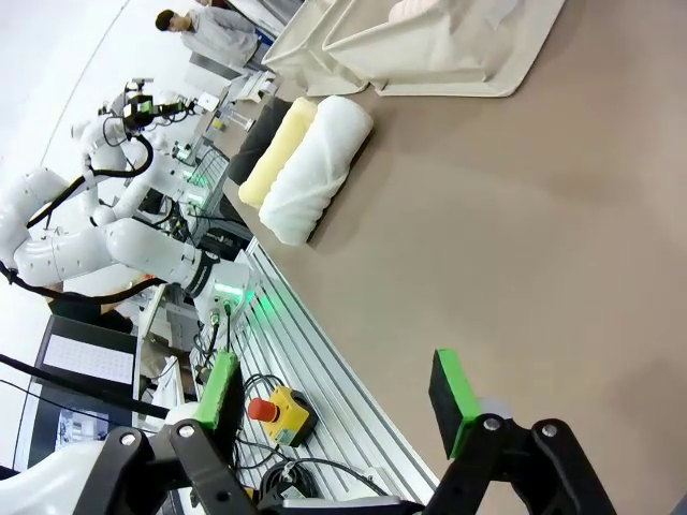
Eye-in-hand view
<question>Compute the depth of point (232,369) in camera coordinates.</question>
<answer>4.9 inches.</answer>
<question>Compute the depth of the yellow emergency-stop box at (280,413) in camera coordinates.</question>
<answer>23.9 inches.</answer>
<question>Compute the depth of point (60,84) in camera coordinates.</question>
<answer>143.3 inches.</answer>
